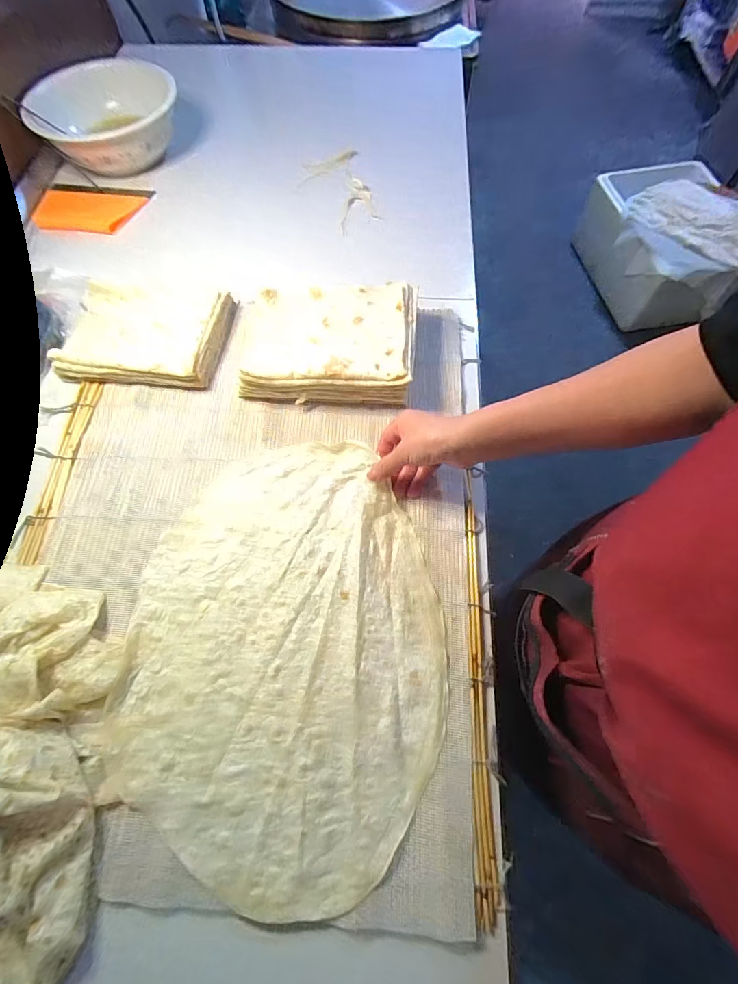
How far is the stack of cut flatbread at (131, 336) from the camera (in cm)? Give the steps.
Edges: (52, 350), (219, 362)
Actual size ~ 23.8 cm
Size in the image = sqrt((219 - 52)**2 + (362 - 350)**2) = 167 px
Focal length ~ 420 px
Distance from the camera = focal length * actual size / size in the image = 420 * 23.8 / 167 = 59.9 cm
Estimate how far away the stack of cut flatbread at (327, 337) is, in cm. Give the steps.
Edges: (241, 346), (413, 346)
Actual size ~ 23.3 cm
Size in the image = 413 - 241 = 172 px
Distance from the camera = focal length * actual size / size in the image = 420 * 23.3 / 172 = 56.9 cm
